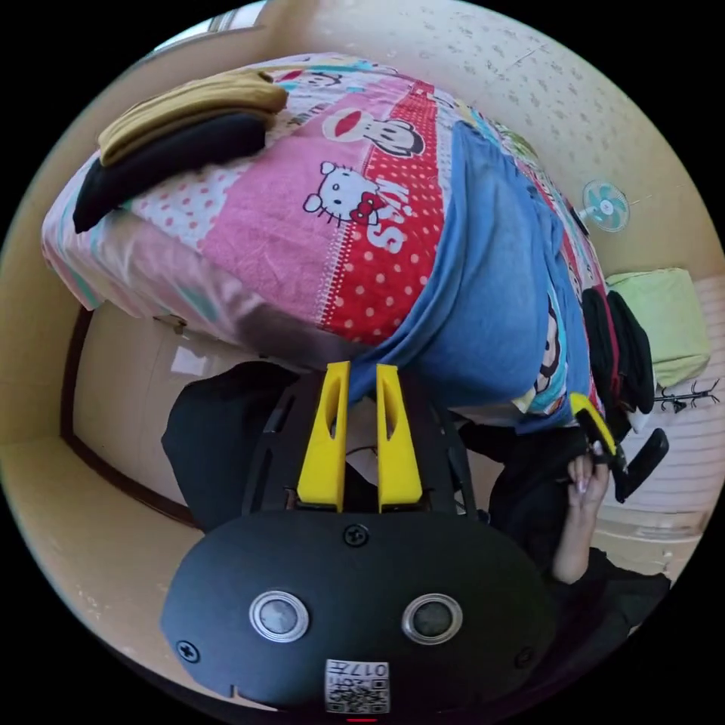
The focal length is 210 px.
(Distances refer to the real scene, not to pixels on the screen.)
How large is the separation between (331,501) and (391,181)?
1.002 ft

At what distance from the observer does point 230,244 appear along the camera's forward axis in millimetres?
146

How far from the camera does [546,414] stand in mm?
338

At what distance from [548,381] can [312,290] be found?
1.275 ft

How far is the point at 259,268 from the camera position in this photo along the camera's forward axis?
0.161m

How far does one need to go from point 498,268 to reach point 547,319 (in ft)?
0.413

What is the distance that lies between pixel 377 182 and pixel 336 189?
57 mm

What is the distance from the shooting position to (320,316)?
7.49 inches

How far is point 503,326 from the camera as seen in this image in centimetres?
24.0

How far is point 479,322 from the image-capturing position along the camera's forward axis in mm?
230

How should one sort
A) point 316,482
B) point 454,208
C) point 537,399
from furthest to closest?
point 537,399 > point 454,208 > point 316,482

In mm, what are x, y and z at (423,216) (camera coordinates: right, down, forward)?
(65, -177, 203)

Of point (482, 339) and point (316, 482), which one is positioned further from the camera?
point (482, 339)

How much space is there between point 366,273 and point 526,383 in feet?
0.898

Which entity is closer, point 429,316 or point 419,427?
point 419,427

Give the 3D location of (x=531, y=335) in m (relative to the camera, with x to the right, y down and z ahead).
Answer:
(0.236, -0.050, 0.252)

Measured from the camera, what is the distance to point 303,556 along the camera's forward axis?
4.1cm

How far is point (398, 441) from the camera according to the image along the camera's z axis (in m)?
0.079

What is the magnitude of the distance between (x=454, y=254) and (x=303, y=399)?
0.216 metres

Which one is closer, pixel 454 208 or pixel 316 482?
pixel 316 482

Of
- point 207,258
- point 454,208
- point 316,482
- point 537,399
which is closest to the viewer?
point 316,482

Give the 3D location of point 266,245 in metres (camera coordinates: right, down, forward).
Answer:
(-0.088, -0.109, 0.157)

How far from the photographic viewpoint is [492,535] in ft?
0.143
